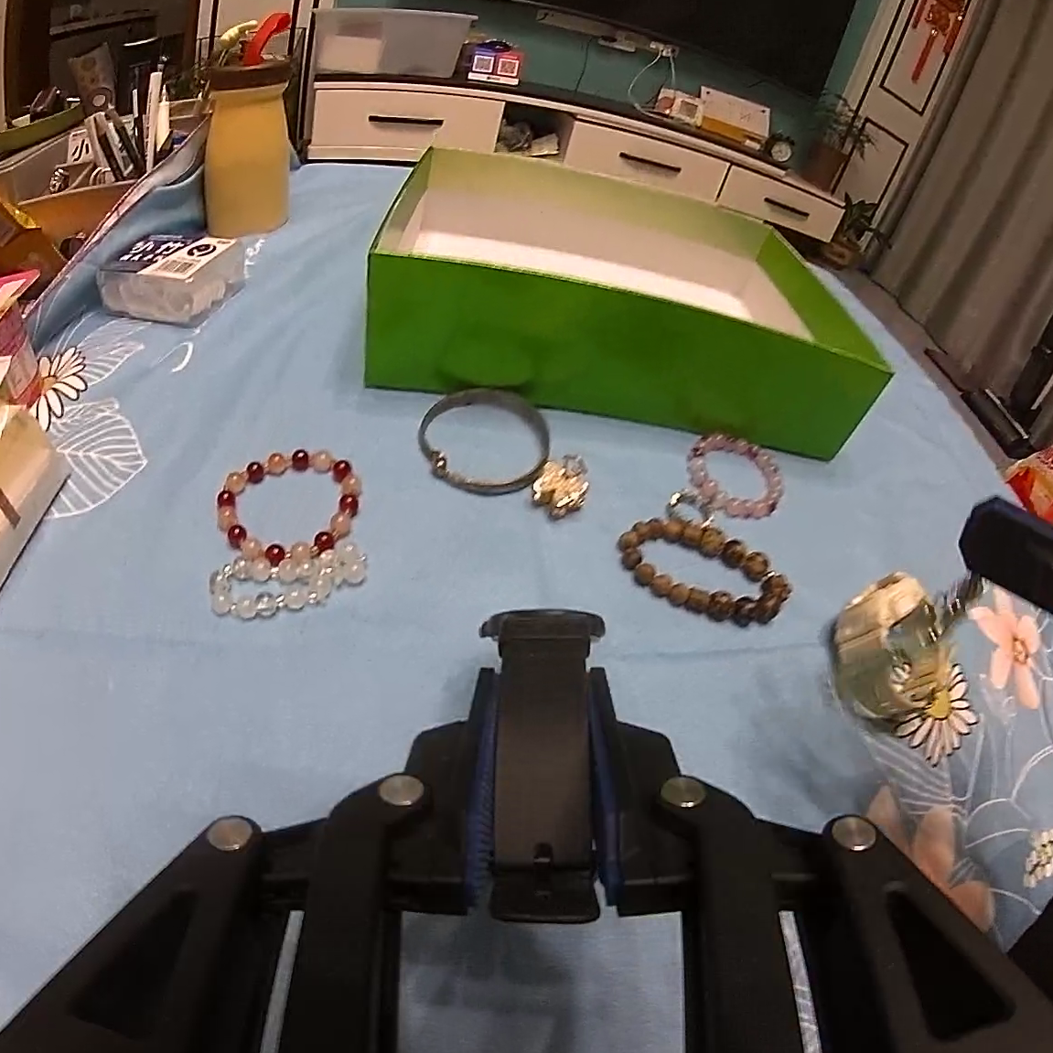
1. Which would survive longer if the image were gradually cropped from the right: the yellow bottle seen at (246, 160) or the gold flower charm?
the yellow bottle
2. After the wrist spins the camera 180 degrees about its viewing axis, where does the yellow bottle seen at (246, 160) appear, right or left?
right
